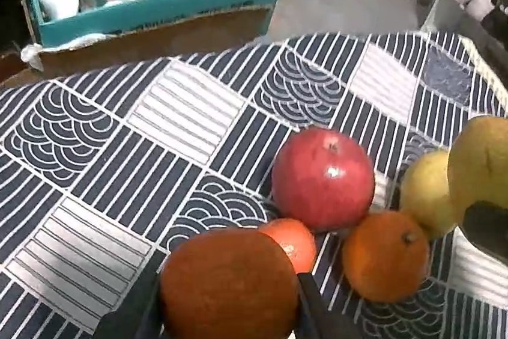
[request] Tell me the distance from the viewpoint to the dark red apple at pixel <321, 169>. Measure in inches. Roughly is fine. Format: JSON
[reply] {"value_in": 9}
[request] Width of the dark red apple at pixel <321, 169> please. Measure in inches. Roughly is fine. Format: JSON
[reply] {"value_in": 3}
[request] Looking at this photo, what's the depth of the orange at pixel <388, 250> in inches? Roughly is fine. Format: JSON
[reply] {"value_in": 8}
